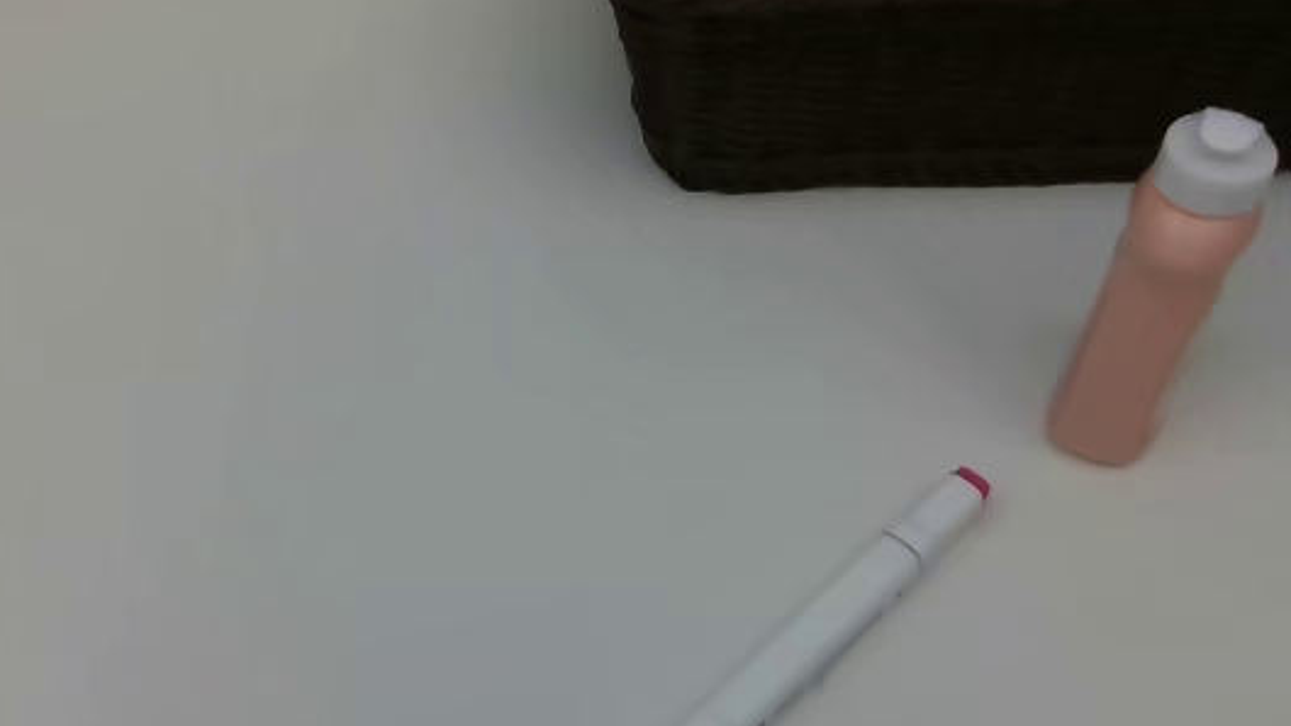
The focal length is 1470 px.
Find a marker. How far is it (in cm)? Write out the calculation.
Position in the image: (797, 654)
Opposite edges: (778, 631), (820, 675)
Apparent size = √((820 - 778)² + (675 - 631)²) = 61 px
Physical size ≈ 1.5 cm
Distance = focal length · physical size / apparent size = 1470 · 1.5 / 61 = 36.1 cm
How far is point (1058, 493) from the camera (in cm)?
42.5
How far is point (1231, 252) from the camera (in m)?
0.36
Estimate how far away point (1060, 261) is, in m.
0.48
